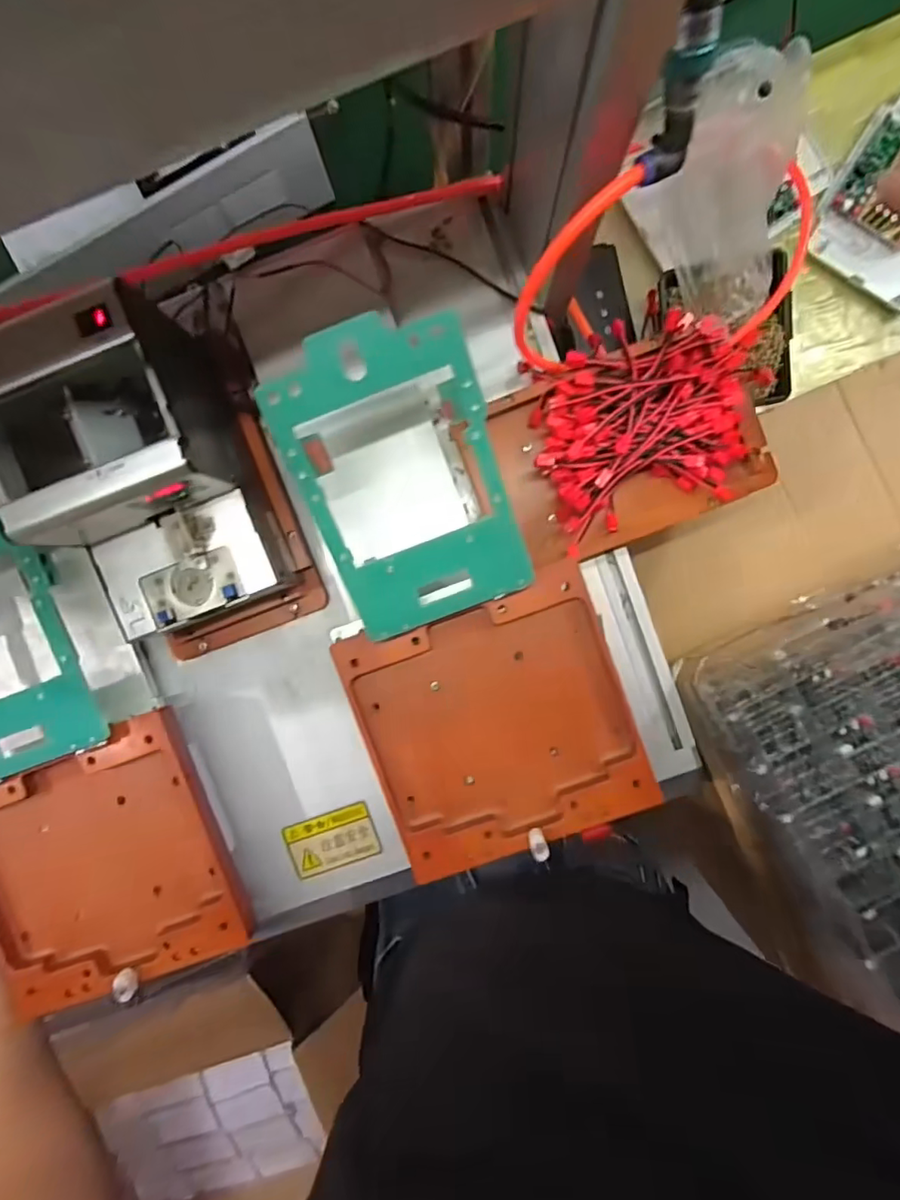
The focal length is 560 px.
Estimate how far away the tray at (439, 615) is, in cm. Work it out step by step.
Opposite edges: (357, 316), (552, 840)
Physical size ~ 39.9 cm
Apparent size = sqrt((552 - 357)**2 + (840 - 316)**2) = 559 px
Distance from the camera = focal length * physical size / apparent size = 560 * 39.9 / 559 = 40.0 cm
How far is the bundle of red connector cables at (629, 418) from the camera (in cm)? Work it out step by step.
Opposite edges: (535, 462), (747, 395)
Physical size ~ 17.7 cm
Apparent size = sqrt((747 - 535)**2 + (462 - 395)**2) = 222 px
Distance from the camera = focal length * physical size / apparent size = 560 * 17.7 / 222 = 44.6 cm
